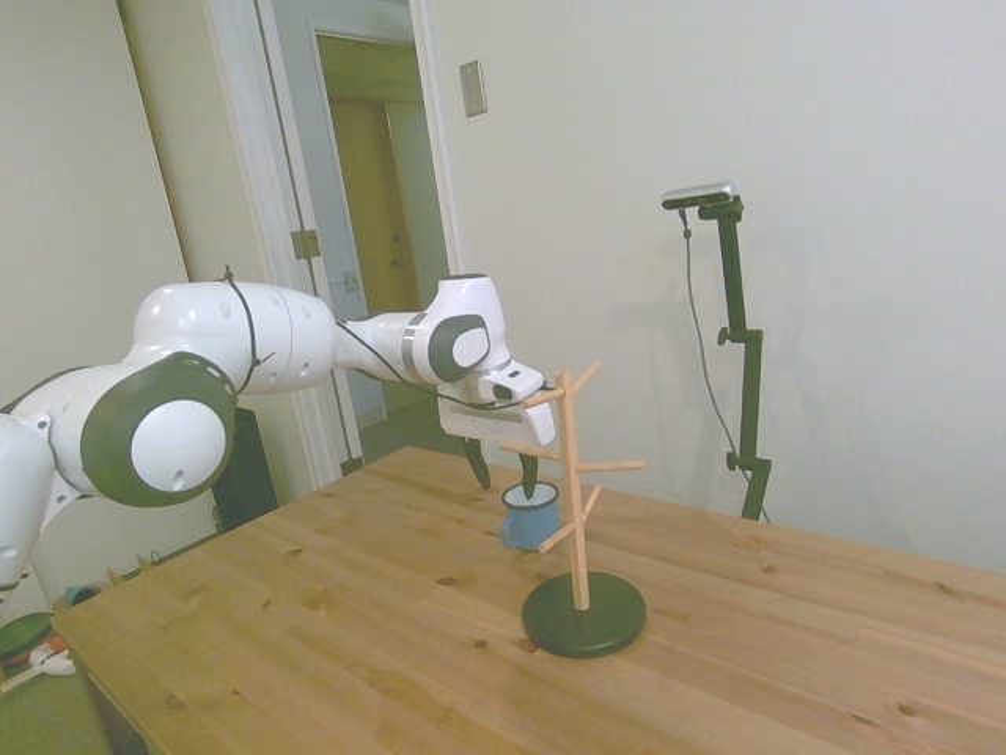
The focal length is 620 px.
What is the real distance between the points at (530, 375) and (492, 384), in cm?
5.7
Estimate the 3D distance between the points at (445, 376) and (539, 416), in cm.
15.6
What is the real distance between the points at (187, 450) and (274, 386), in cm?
15.1
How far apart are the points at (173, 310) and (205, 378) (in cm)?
7.5
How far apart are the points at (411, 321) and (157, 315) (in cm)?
33.2
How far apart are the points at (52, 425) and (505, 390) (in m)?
0.518
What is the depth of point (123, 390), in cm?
44.5
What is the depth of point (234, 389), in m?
0.565
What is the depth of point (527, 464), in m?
0.916
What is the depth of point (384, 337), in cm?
81.5
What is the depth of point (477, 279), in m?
0.836
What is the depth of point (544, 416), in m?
0.871
